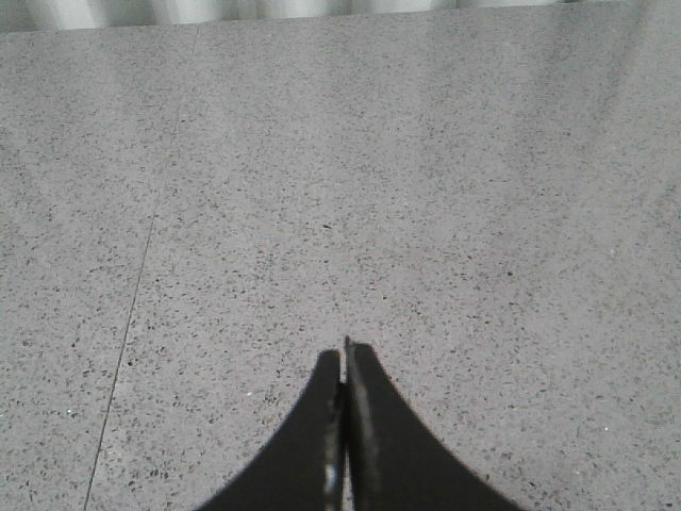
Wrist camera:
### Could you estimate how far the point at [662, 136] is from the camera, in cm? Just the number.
44.4

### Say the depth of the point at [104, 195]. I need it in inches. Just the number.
15.6

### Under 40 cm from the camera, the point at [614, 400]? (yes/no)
Yes

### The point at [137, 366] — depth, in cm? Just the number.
29.3

